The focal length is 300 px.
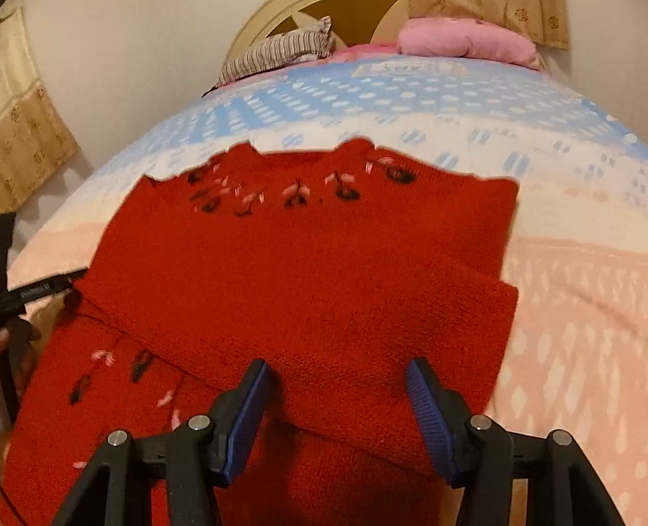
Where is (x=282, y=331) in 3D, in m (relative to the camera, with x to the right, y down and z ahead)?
(-0.020, 0.032, 0.135)

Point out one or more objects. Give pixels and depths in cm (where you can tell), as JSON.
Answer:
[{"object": "red knitted sweater", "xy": [296, 266], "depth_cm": 16.7}, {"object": "pillows", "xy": [282, 50], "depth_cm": 118.5}, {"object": "headboard", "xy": [262, 22]}, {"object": "bed", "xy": [597, 342]}]

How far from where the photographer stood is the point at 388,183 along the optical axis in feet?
0.757

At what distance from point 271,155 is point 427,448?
0.304m

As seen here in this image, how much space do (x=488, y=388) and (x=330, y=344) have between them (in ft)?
0.235

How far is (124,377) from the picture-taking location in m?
0.143

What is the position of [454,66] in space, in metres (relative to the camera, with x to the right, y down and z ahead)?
(0.360, -0.576, 0.646)

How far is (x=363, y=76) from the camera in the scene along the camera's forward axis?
0.607 metres

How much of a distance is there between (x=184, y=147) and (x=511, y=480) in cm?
61.6

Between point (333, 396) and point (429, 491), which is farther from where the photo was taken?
point (333, 396)

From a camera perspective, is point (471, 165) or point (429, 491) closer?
point (429, 491)

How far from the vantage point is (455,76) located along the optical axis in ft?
1.762

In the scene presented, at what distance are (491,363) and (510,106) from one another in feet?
1.448

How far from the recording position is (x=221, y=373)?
128mm

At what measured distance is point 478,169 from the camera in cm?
22.8

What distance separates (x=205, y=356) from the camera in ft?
0.446

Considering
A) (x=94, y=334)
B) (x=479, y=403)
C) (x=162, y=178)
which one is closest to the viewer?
(x=479, y=403)

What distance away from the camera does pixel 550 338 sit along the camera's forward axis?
0.113 metres
